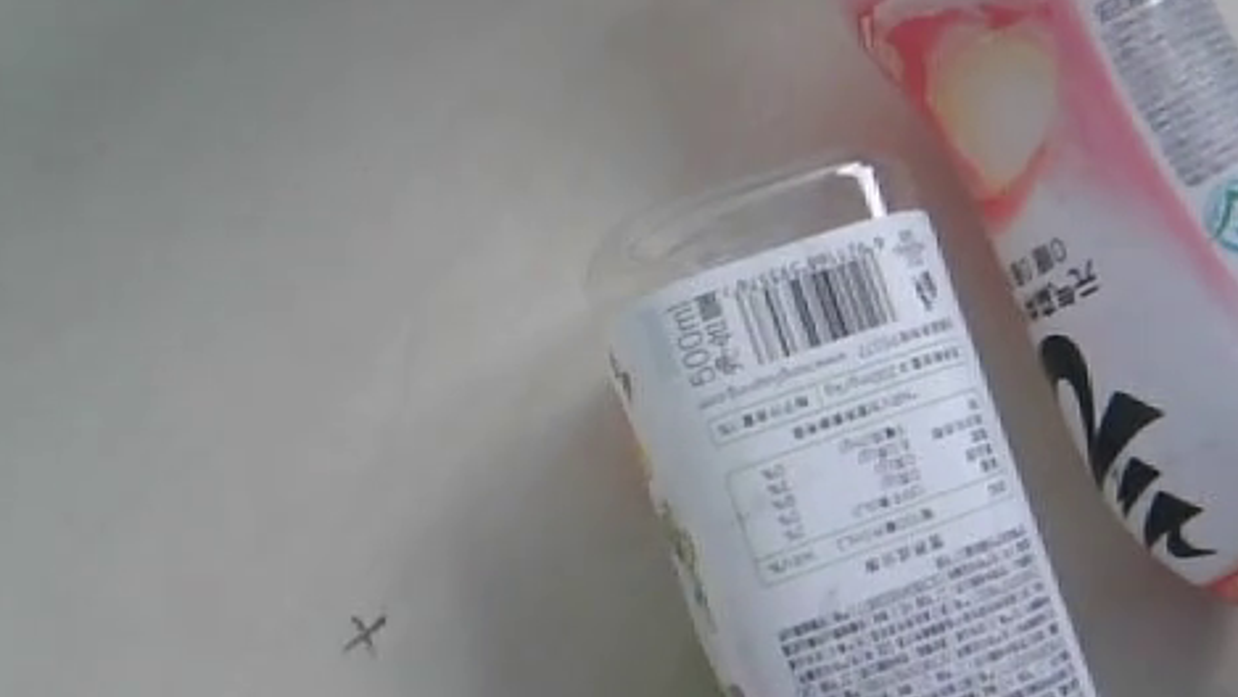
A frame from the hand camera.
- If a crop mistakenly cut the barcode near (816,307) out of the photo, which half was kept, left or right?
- left
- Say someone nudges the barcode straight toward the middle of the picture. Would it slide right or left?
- left
